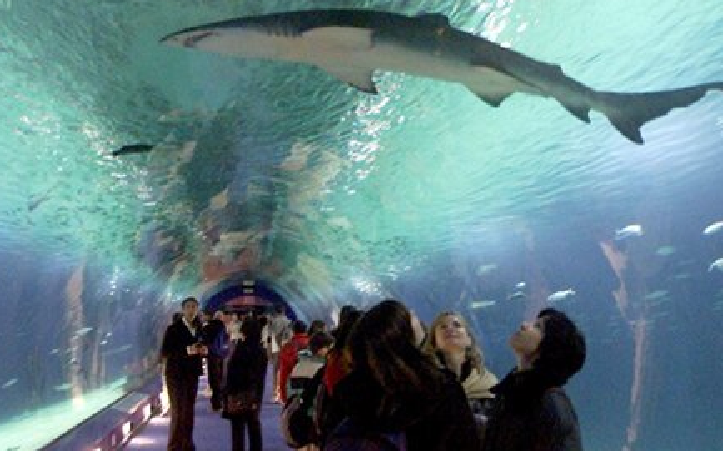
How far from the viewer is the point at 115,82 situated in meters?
5.98

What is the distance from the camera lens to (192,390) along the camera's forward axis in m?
7.11

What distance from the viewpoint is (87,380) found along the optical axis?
762 inches

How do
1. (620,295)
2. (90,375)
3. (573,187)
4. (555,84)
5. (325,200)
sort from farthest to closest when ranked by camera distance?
(620,295), (90,375), (573,187), (325,200), (555,84)

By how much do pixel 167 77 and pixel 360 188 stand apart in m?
5.54

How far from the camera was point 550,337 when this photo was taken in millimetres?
2549

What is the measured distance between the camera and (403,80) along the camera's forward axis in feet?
21.9

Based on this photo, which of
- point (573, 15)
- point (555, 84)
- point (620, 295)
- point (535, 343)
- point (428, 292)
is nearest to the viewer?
point (535, 343)

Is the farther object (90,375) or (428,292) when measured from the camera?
(428,292)

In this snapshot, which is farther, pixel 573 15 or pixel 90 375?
pixel 90 375

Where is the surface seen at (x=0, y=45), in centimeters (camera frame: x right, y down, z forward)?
(-319, -159, 507)

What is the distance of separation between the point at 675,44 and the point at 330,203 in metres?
7.26

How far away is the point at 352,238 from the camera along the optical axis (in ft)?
51.7

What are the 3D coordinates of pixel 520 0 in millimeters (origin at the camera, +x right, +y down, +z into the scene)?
(1288, -1831, 5013)

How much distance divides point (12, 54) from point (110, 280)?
13.5 metres

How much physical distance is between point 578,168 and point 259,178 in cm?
680

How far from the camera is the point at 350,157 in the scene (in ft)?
30.4

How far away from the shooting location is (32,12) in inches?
180

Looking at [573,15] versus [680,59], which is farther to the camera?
[680,59]

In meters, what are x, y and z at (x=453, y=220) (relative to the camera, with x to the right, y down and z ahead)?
(2.42, -0.12, 15.75)

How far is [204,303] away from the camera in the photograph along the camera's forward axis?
38.9m

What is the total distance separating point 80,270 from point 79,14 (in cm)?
1237

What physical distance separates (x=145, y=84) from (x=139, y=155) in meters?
2.64
